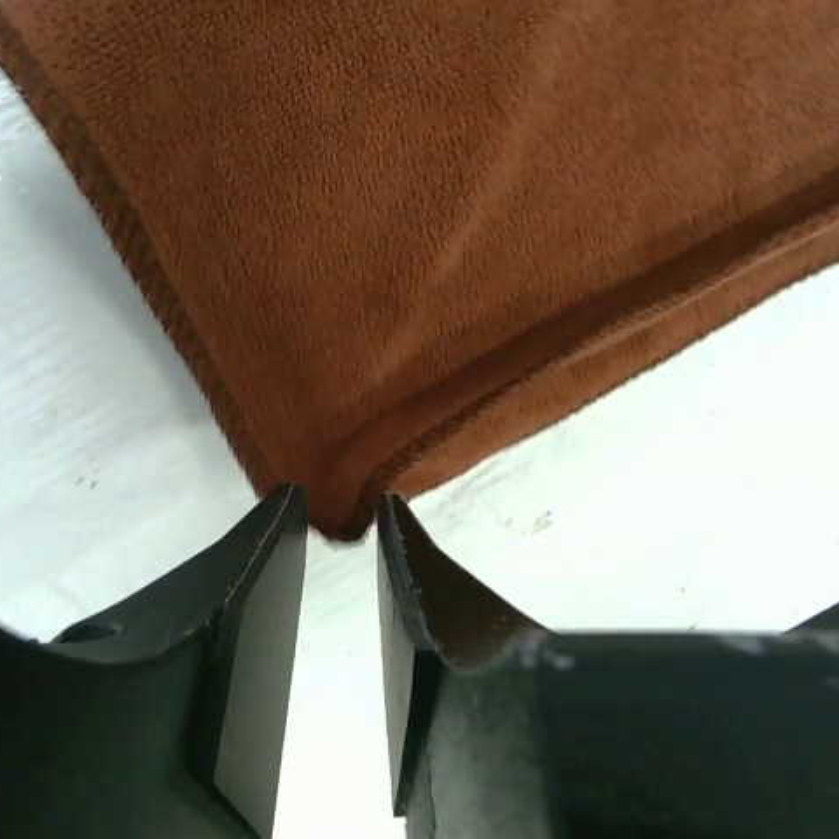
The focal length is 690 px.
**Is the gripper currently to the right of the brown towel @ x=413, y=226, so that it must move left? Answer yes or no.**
No

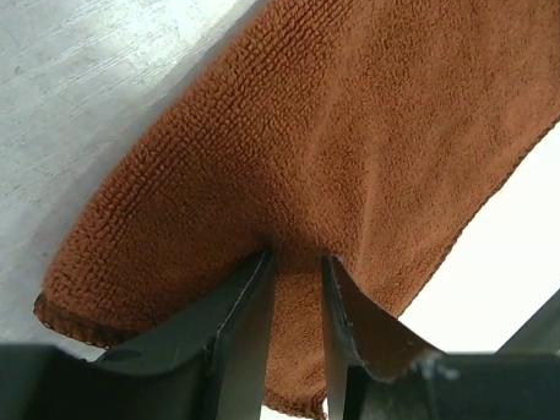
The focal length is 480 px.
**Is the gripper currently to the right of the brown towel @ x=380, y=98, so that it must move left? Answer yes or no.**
No

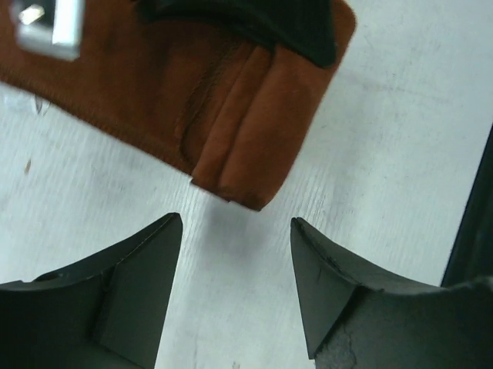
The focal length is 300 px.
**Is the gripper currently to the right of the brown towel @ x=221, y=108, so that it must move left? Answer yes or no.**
Yes

